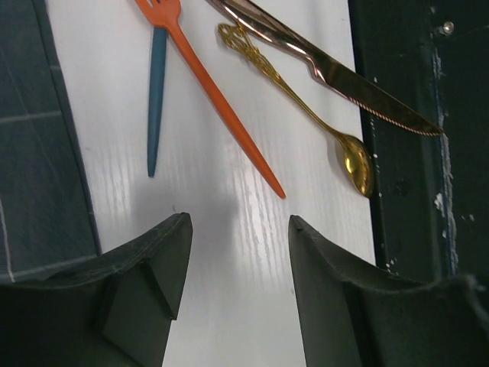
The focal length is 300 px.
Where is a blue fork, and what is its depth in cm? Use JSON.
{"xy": [158, 53], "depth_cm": 18.3}
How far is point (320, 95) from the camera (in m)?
0.21
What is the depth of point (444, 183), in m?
0.24
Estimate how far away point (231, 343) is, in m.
0.21
